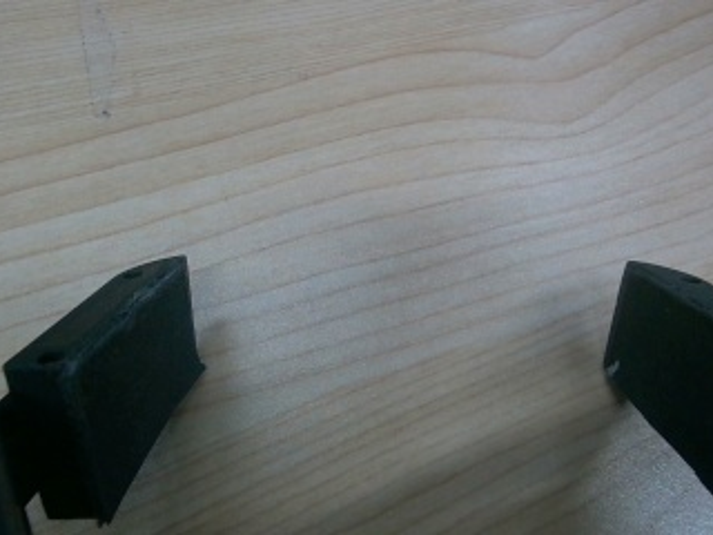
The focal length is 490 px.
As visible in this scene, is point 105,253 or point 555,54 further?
point 555,54

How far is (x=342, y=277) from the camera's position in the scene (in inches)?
4.25

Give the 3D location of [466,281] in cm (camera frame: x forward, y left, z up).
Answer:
(10.7, -2.4, -0.3)

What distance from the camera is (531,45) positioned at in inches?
5.54

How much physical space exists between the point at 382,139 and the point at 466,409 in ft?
0.228

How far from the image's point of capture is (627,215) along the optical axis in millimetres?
115

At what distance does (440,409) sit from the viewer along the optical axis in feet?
0.313

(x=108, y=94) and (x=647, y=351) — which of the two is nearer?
(x=647, y=351)

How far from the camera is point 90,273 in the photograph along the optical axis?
10.8 centimetres

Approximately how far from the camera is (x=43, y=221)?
0.374 feet

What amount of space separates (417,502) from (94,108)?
126mm

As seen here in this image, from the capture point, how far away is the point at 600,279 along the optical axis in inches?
4.25

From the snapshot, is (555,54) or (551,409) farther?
(555,54)

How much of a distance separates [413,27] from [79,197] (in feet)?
0.342

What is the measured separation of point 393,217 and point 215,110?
0.189ft

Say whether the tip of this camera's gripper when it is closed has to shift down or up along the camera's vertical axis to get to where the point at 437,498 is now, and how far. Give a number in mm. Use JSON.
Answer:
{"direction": "down", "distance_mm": 35}

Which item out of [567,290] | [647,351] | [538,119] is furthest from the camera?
[538,119]

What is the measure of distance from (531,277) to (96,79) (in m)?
0.127

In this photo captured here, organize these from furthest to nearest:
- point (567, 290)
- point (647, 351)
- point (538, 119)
point (538, 119), point (567, 290), point (647, 351)

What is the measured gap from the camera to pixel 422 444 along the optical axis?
9.2cm

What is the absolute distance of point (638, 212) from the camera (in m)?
0.116

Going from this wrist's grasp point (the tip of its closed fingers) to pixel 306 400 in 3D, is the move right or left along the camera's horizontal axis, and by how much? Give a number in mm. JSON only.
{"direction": "left", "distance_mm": 20}

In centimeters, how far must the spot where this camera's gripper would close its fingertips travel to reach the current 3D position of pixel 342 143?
4.3

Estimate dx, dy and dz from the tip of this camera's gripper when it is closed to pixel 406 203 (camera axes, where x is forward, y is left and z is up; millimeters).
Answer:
(3, -2, 23)

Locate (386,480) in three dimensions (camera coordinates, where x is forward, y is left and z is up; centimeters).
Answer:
(9.0, -0.6, -4.0)

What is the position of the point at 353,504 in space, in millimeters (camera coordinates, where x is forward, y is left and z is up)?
(88, 1, -43)

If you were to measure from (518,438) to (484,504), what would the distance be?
1.4 centimetres
